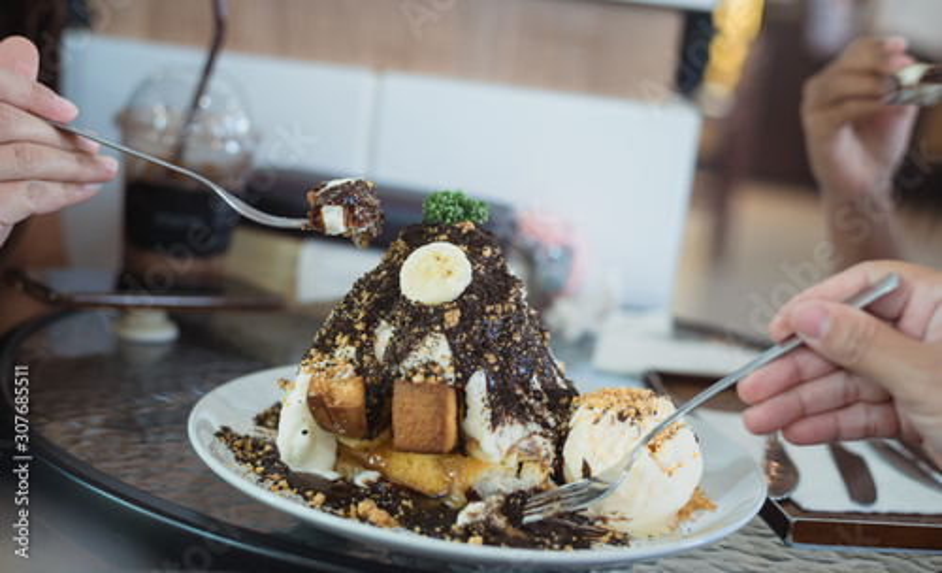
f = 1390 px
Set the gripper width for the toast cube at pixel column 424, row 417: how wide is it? 0.027 meters.
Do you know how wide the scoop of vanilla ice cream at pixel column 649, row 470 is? 0.062 meters.
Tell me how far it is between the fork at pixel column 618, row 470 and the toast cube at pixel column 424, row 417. 0.080 meters.
